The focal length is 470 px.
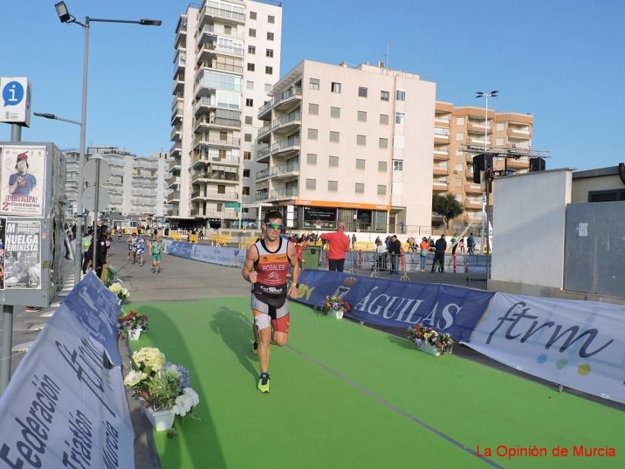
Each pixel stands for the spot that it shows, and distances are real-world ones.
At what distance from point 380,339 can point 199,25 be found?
78768mm

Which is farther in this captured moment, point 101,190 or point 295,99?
point 295,99

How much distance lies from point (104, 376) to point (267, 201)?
55.2 metres

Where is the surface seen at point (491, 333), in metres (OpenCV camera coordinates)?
(2.73, 1.51, 7.18)

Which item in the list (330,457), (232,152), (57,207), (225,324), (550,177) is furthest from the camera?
(232,152)

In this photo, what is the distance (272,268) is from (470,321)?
3708 millimetres

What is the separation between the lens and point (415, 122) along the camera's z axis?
190ft

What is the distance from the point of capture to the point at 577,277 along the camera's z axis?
11953 mm

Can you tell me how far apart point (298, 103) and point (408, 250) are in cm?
2348

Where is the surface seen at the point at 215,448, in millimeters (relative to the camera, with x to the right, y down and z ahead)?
(-844, 1860, 4086)

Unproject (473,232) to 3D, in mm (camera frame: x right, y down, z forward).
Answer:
(20892, -305, 61094)

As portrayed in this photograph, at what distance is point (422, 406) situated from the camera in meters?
5.22

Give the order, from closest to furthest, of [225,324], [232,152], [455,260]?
1. [225,324]
2. [455,260]
3. [232,152]

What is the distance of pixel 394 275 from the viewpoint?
2198 cm

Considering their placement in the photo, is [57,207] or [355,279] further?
[355,279]

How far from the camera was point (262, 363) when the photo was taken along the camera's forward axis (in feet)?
18.2

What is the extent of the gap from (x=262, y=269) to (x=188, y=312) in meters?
5.82

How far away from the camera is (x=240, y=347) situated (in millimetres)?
7715

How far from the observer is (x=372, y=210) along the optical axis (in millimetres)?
55969

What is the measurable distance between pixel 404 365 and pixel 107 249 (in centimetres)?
1132

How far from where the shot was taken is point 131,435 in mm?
3865

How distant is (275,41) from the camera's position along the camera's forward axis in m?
79.4

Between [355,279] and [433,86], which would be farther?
[433,86]
